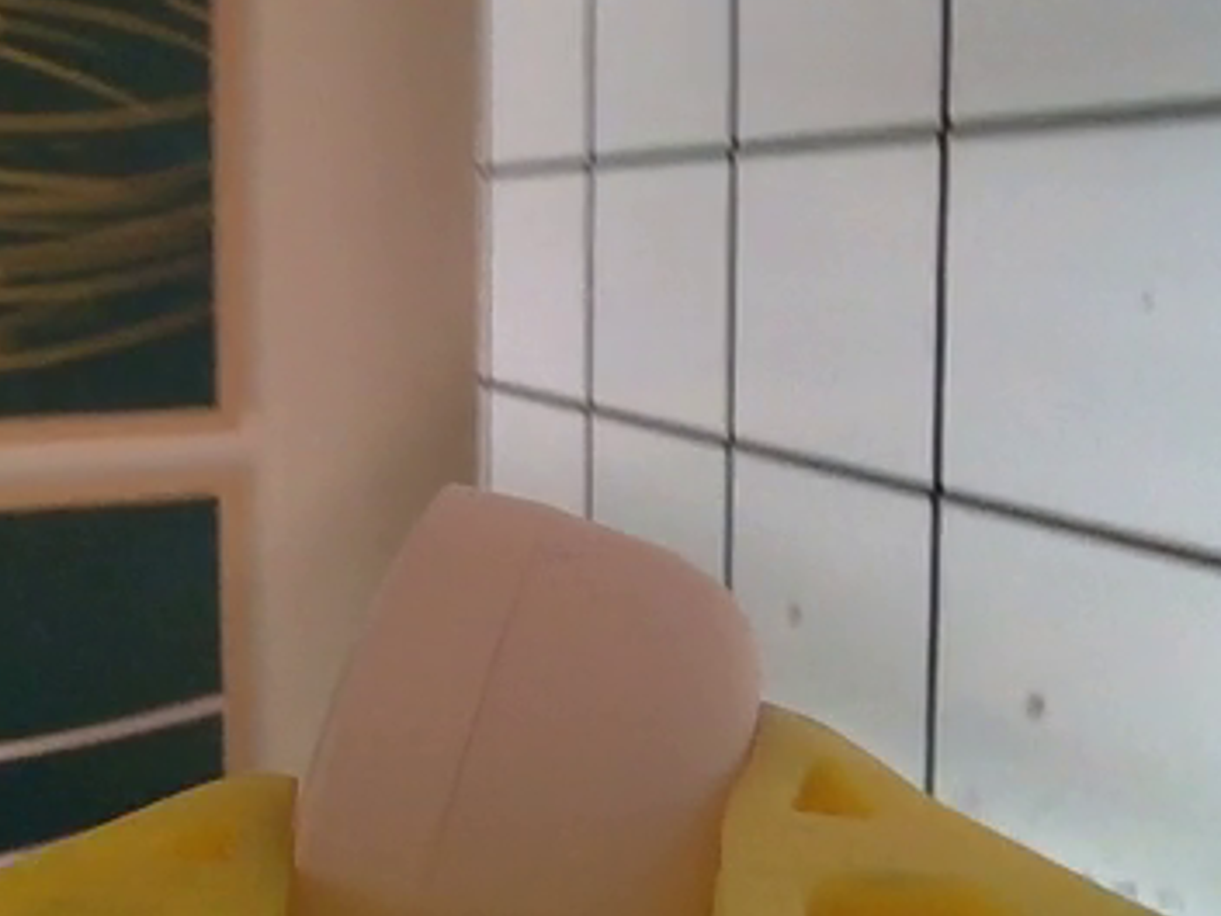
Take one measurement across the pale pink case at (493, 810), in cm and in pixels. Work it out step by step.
Actual span ≈ 2.3 cm
Edge pixels: (306, 770), (716, 859)
Apparent span = √((716 − 306)² + (859 − 770)²) = 420 px
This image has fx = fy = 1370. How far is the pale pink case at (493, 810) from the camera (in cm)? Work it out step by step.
Distance = focal length × actual span / apparent span = 1370 × 2.3 / 420 = 7.5 cm
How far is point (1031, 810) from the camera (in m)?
0.353
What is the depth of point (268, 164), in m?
0.698
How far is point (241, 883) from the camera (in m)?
0.072
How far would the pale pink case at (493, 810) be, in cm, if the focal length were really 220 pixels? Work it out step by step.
Distance = focal length × actual span / apparent span = 220 × 2.3 / 420 = 1.2 cm
